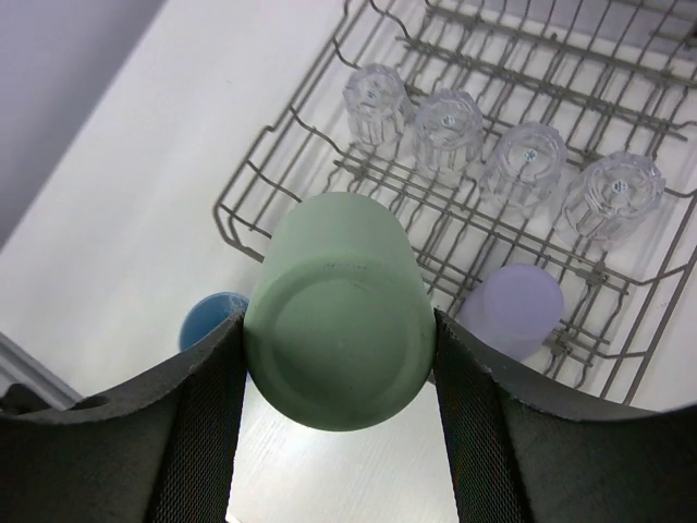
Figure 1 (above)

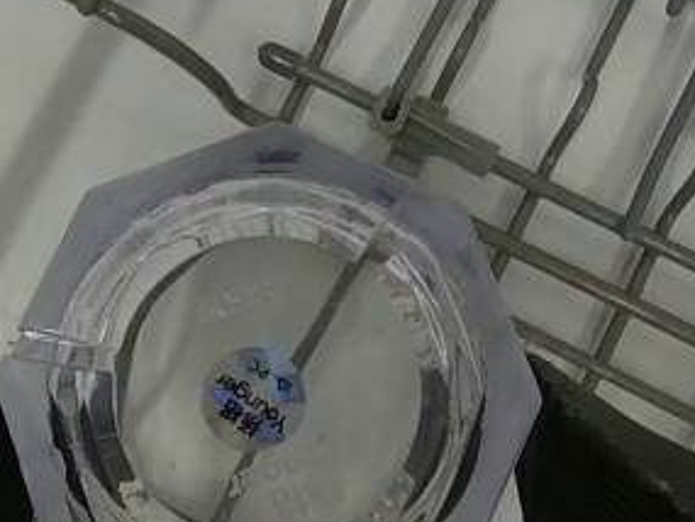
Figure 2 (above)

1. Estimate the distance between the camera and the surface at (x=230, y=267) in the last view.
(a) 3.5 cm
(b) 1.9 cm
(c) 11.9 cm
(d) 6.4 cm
c
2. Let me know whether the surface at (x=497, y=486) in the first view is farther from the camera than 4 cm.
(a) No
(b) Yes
b
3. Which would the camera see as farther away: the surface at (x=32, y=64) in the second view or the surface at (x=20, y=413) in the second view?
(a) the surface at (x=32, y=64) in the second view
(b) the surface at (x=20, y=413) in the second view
a
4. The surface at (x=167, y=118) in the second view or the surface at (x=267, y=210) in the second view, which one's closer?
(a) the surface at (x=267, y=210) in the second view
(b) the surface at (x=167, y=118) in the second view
a
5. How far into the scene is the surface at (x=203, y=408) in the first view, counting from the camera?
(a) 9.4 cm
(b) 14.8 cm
a
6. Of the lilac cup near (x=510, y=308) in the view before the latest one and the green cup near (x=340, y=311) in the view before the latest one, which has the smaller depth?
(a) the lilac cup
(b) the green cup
b
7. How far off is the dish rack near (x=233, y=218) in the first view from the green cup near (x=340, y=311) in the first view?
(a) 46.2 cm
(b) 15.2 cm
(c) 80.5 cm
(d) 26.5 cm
a
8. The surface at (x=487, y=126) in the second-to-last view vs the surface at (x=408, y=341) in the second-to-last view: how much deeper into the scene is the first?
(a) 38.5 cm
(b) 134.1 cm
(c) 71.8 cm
a
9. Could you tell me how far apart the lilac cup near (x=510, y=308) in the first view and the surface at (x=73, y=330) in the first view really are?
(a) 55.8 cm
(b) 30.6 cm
a
